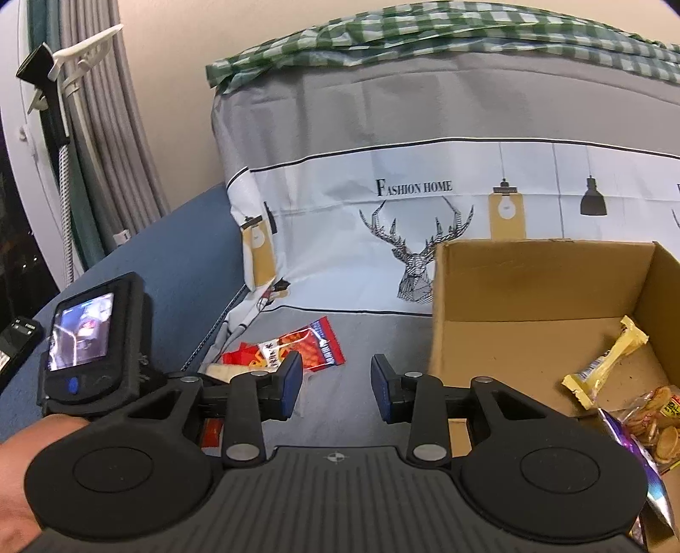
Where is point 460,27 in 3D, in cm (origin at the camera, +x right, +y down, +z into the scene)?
(20.8, -43.6, 37.3)

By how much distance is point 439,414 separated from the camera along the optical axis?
0.237ft

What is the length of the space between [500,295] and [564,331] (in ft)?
0.316

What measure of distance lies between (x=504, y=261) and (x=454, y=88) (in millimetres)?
330

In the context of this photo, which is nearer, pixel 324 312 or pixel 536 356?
pixel 536 356

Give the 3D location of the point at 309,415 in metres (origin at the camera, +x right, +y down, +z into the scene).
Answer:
(-0.029, 0.136, 0.315)

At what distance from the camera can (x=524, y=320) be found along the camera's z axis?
0.325 m

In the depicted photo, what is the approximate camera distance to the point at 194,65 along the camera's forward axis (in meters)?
0.643

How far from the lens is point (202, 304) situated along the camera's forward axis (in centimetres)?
40.2

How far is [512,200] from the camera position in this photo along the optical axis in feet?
1.458

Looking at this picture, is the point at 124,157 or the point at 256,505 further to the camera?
the point at 124,157

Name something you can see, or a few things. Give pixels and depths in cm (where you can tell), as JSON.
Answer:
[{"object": "grey cover", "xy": [382, 101], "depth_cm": 46.7}, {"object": "green checked cloth", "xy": [425, 33], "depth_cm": 39.4}, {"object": "dark window", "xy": [16, 238]}, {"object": "plain cream wall", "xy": [221, 38], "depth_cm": 59.3}]

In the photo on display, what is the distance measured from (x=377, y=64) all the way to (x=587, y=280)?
45.9 cm

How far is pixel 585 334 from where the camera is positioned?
0.922ft

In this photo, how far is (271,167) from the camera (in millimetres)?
549

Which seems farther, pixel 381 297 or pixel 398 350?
pixel 381 297

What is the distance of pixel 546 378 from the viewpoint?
0.839 ft

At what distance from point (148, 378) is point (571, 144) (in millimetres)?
629
